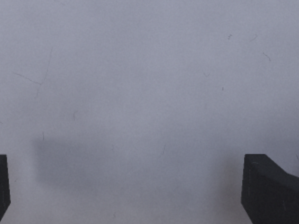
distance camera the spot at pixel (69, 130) About 6.5 in
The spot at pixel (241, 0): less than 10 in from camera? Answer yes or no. Yes
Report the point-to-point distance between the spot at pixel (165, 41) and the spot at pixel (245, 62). About 1.5 in
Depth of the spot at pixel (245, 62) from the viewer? About 6.4 in
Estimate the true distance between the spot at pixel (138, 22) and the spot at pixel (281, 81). About 2.8 in
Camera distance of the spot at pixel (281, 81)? About 6.6 in
